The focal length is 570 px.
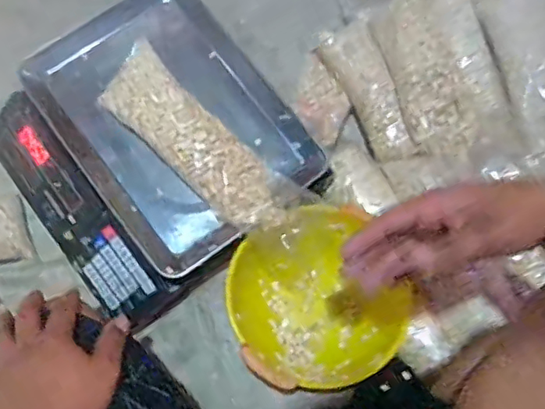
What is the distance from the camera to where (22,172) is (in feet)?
2.323

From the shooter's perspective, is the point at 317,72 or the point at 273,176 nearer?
the point at 273,176

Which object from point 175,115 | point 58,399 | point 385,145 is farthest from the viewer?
point 385,145

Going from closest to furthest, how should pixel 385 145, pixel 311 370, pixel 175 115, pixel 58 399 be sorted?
pixel 58 399
pixel 175 115
pixel 311 370
pixel 385 145

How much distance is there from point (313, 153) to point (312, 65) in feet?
0.652

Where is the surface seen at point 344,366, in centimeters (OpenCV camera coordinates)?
(8.3, 18.9, 65.4)

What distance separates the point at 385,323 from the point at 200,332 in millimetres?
230

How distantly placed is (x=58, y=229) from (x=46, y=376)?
0.814 feet

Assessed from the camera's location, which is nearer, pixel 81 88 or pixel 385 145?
pixel 81 88

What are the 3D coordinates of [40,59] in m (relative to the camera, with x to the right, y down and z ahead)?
(-0.274, -0.170, 0.667)

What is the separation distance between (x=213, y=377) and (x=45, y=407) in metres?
0.254

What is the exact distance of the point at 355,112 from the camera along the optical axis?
0.803 m

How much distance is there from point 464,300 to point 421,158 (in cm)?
18.4

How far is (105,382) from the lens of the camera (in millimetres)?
496

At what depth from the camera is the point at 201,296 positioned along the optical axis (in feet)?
2.338

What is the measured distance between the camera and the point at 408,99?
0.726m

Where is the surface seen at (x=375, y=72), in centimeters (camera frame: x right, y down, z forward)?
(13.3, -17.1, 75.3)

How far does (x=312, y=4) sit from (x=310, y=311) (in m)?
0.472

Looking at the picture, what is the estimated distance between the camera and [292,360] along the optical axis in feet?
2.262

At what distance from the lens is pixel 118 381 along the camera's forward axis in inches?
19.77

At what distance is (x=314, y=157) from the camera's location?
673 millimetres

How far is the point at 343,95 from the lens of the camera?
79.0 centimetres

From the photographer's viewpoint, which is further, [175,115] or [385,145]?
[385,145]
